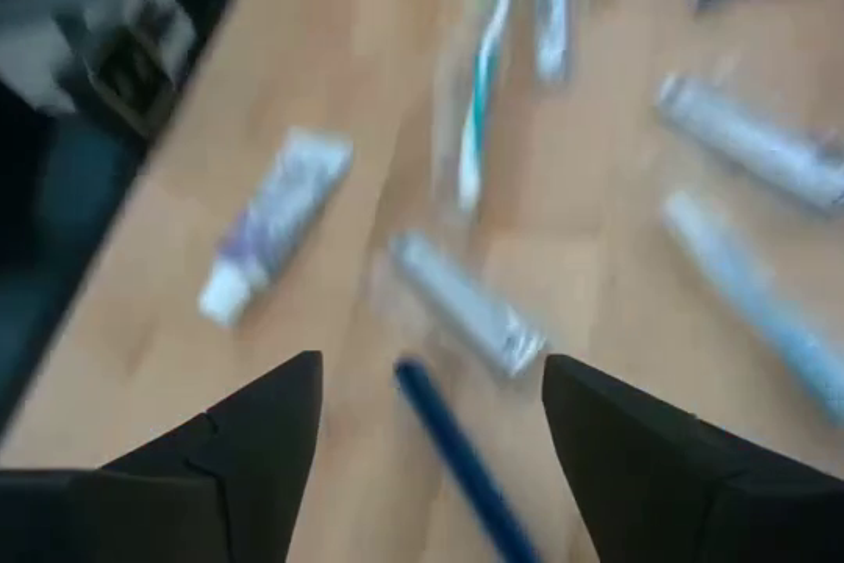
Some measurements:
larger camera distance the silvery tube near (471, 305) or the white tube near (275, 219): the white tube
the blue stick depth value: 16cm
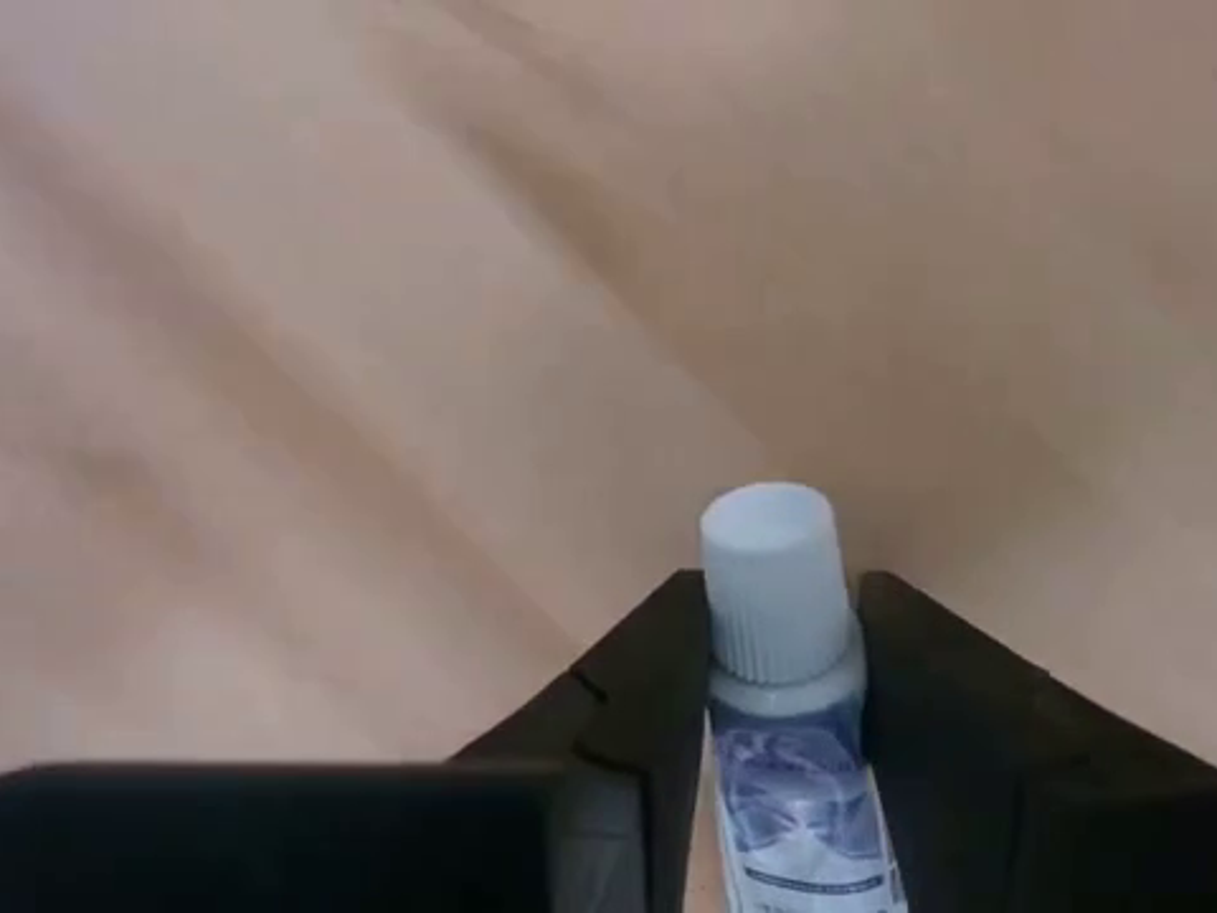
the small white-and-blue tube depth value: 10cm
